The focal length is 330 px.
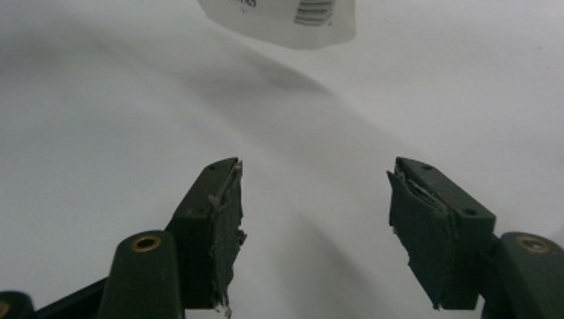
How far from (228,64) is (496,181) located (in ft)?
0.554

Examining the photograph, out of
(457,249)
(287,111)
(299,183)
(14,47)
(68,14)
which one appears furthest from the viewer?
(68,14)

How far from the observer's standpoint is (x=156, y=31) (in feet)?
0.801

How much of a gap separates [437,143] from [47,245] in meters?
0.186

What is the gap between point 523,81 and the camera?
215 mm

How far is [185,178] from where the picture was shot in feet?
0.510

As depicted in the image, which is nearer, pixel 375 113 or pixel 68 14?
pixel 375 113

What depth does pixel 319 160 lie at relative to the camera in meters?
0.165

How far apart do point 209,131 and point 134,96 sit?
5.5cm

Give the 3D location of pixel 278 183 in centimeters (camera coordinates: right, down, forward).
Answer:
(-0.2, 1.1, 15.5)

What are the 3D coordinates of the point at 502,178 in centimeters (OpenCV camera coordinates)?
(10.9, 0.9, 15.9)

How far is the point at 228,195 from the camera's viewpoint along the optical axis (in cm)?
8.2

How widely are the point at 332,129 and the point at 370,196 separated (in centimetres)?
4.6

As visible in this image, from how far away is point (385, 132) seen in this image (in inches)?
7.04

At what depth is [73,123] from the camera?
177 millimetres

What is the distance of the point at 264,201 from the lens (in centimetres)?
14.8

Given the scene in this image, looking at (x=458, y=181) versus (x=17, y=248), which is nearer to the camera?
(x=17, y=248)

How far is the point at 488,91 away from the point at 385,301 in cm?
15.9

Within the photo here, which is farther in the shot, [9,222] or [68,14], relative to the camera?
[68,14]

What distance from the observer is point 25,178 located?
0.152 metres

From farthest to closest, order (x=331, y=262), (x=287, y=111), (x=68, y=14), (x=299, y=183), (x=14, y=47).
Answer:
(x=68, y=14) > (x=14, y=47) > (x=287, y=111) > (x=299, y=183) > (x=331, y=262)

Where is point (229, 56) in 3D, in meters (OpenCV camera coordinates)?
(-0.035, -0.069, 0.224)

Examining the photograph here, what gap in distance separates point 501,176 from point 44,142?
0.751 feet
